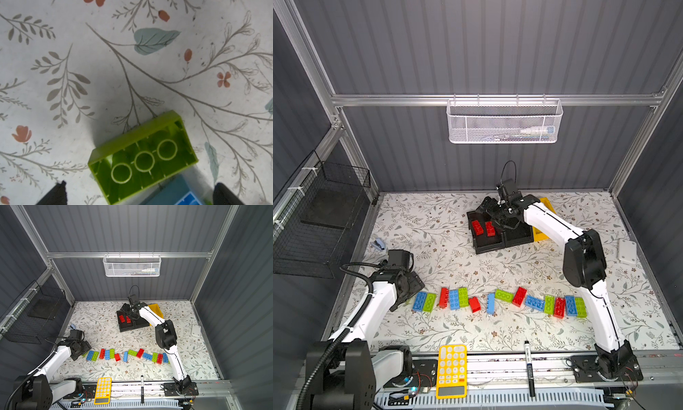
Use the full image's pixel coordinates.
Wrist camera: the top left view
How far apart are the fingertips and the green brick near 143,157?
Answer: Around 1.0 inches
